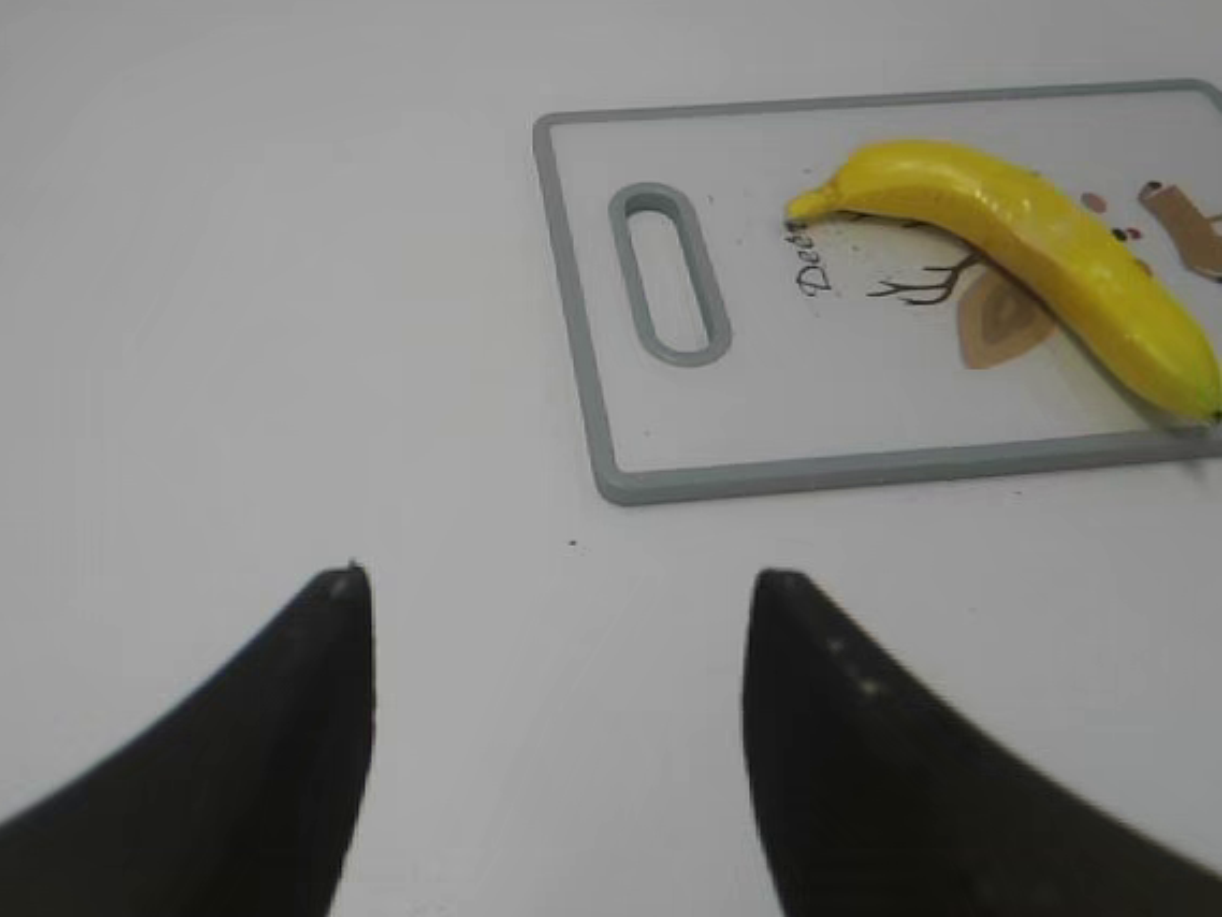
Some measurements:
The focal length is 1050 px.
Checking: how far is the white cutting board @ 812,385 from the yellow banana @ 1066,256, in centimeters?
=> 11.8 centimeters
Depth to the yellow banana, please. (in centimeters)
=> 43.4 centimeters
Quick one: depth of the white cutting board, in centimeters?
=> 42.4 centimeters
